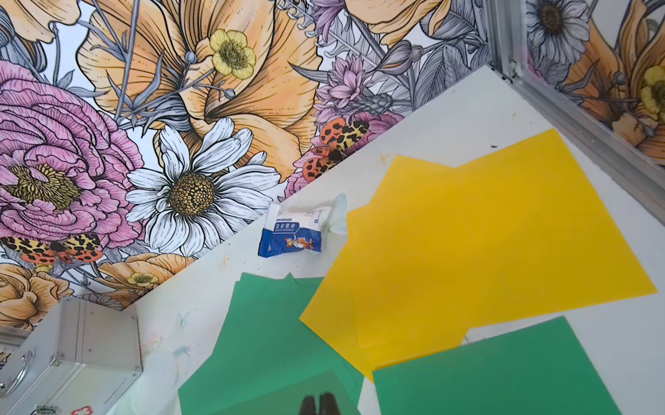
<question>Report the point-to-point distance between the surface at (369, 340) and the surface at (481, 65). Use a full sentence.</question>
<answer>Measured in 3D, the distance from the surface at (369, 340) to the surface at (481, 65) is 18.4 in.</answer>
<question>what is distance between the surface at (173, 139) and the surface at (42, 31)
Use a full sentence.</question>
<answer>A string stretched from the surface at (173, 139) to the surface at (42, 31) would measure 7.1 in.</answer>
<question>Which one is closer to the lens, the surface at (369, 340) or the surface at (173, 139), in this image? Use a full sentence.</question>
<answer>In the depth comparison of the surface at (369, 340) and the surface at (173, 139), the closer one is the surface at (369, 340).</answer>
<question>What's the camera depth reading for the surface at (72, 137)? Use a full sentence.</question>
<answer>Relative to the camera, the surface at (72, 137) sits at a depth of 17.4 in.</answer>
